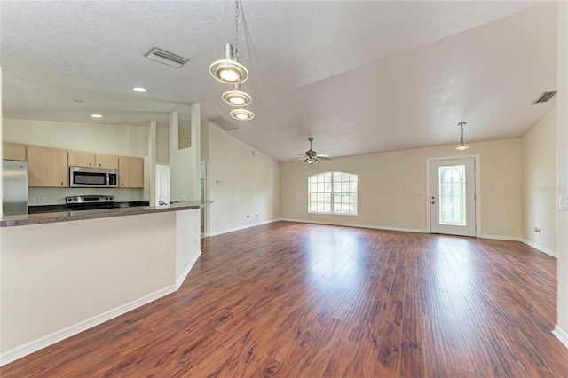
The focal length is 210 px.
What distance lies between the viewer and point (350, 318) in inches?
82.8

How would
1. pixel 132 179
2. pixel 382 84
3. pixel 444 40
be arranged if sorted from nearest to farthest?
pixel 444 40 < pixel 382 84 < pixel 132 179

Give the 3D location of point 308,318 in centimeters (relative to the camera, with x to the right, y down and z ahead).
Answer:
(24, 128, 212)

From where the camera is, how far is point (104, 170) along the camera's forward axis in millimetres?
4855

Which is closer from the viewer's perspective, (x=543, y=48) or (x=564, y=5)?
(x=564, y=5)

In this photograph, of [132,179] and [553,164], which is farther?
[132,179]

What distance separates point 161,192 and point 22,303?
473 centimetres

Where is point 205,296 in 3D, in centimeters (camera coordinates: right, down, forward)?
(-93, 128, 253)

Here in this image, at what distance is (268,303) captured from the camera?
2.39m

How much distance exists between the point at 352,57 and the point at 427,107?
98.1 inches

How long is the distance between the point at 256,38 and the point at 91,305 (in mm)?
3019

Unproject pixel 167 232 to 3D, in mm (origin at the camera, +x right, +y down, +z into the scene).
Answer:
(-1426, 526, 2605)

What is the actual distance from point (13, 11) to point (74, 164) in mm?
3703

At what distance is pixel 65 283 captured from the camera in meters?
1.83

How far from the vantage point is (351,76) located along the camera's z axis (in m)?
3.30

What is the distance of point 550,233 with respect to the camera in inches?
160

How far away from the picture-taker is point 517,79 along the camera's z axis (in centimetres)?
316

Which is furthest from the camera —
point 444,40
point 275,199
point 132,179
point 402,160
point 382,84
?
point 275,199

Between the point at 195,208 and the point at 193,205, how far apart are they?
0.06m

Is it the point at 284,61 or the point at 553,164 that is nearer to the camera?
the point at 284,61

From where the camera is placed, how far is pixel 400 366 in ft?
4.96

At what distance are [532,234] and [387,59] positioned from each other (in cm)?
535

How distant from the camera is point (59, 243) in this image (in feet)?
5.90
